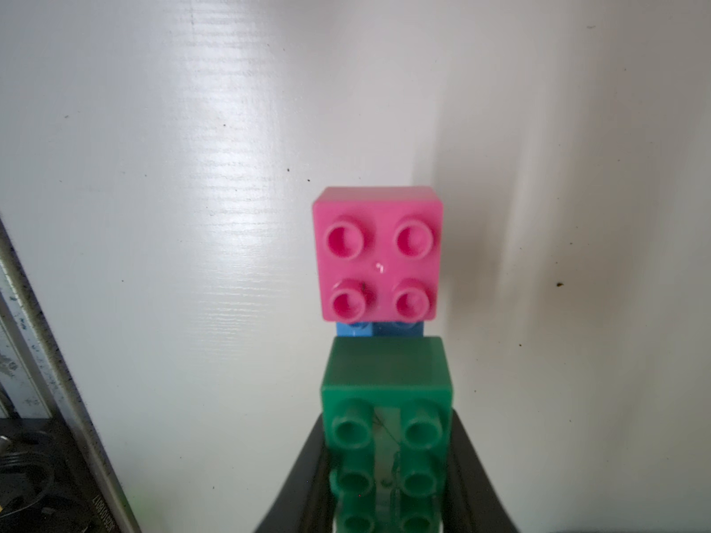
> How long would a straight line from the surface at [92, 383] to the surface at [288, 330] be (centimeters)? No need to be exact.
about 15 centimeters
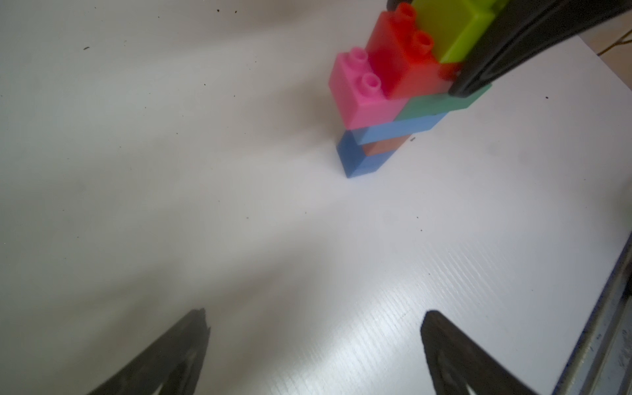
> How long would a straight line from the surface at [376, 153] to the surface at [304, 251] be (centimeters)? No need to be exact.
about 9 centimeters
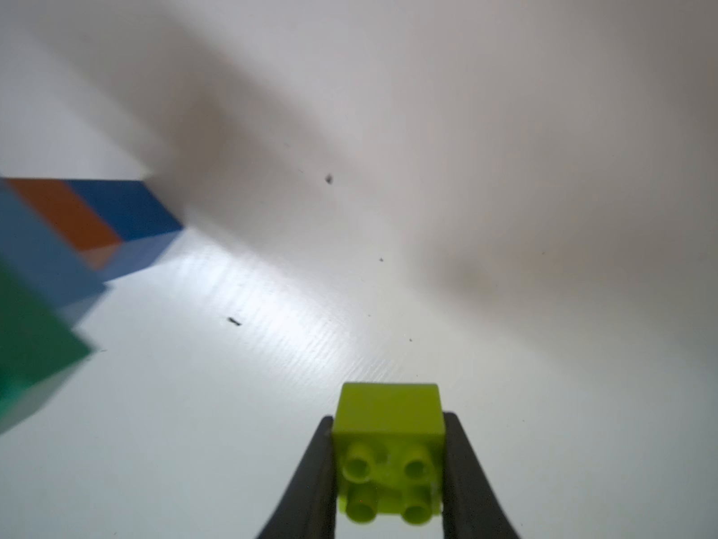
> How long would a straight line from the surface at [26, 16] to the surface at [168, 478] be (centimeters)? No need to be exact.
about 24 centimeters
